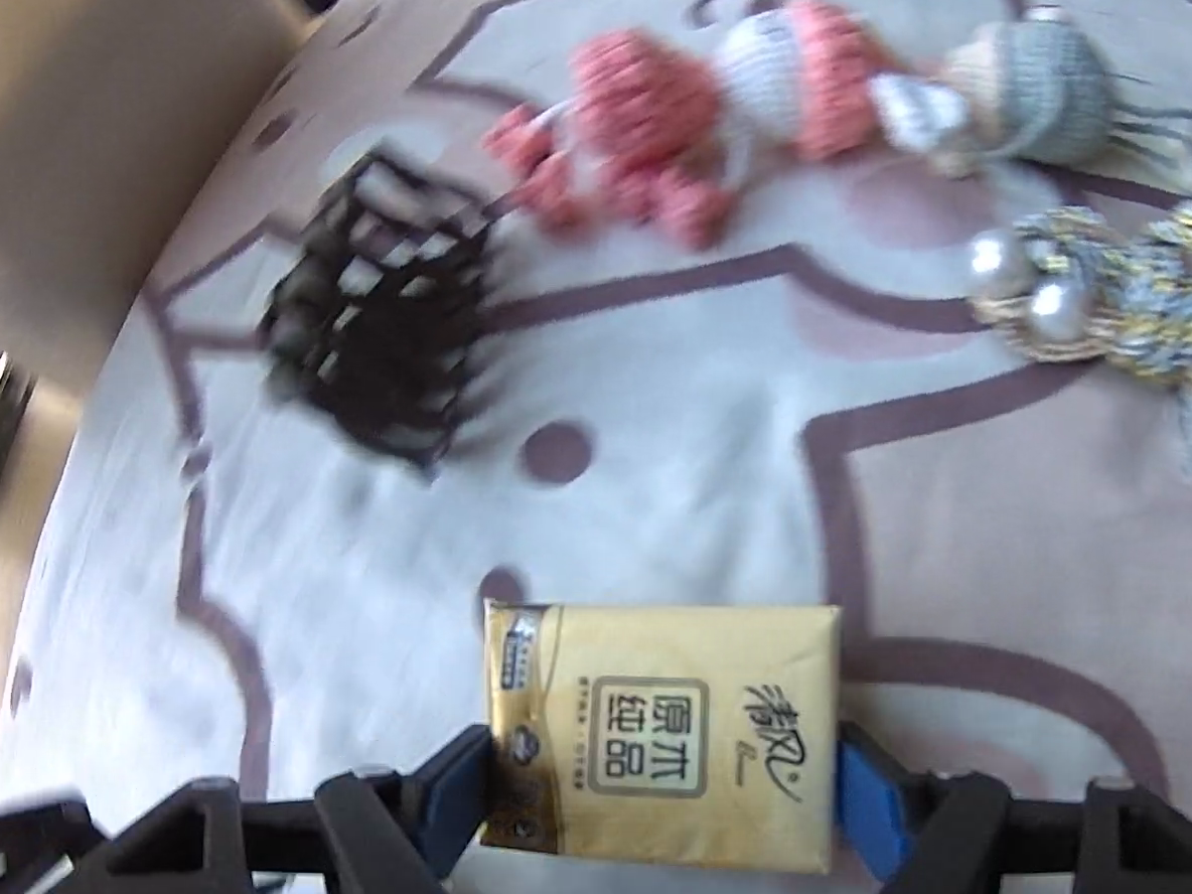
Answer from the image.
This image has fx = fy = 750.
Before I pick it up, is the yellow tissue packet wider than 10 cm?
no
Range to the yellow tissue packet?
roughly 12.5 cm
